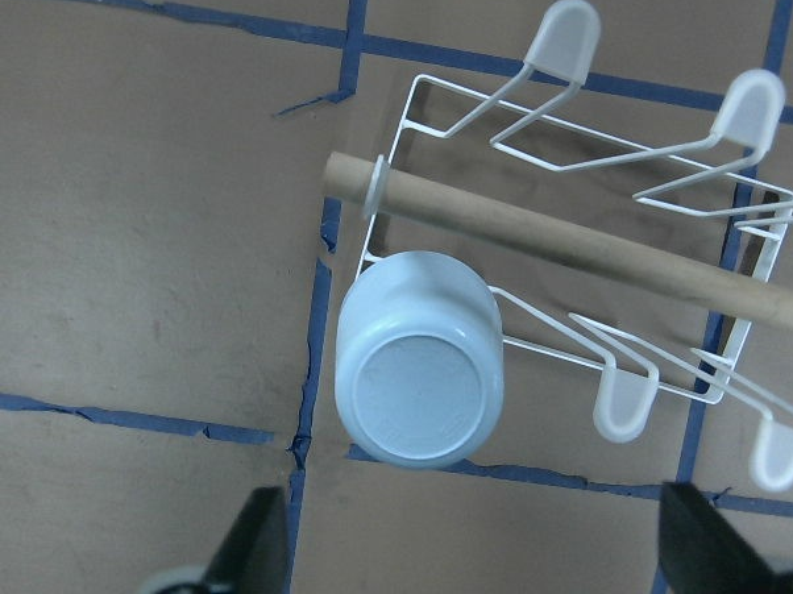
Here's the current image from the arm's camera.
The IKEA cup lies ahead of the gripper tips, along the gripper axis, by 1.7 inches.
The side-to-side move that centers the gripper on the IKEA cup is 0.5 inches to the left.
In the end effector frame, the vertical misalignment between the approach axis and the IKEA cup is 0.9 inches up.
